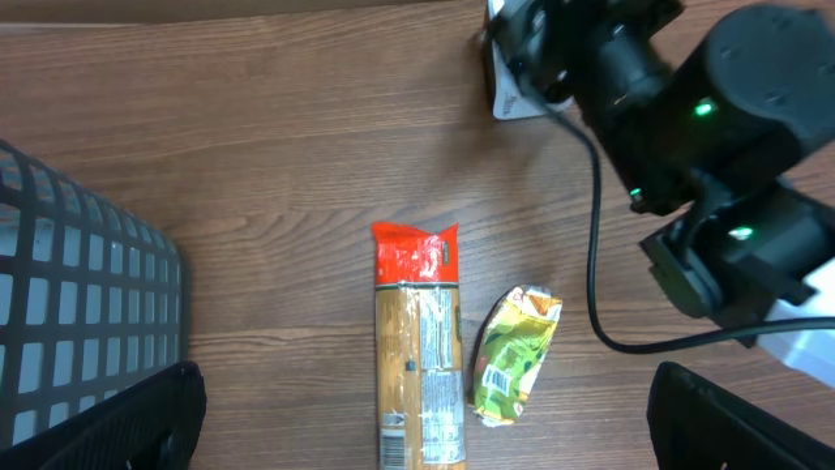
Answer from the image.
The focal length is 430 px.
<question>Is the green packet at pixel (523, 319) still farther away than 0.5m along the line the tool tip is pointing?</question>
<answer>No</answer>
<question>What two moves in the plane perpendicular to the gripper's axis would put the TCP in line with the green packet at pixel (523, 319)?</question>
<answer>Right 0.100m, down 0.178m</answer>
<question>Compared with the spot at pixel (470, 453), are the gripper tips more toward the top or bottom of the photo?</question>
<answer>Top</answer>
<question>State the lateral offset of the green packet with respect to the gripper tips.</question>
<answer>Right 0.100m</answer>
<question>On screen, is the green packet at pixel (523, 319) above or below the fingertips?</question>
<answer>Above</answer>
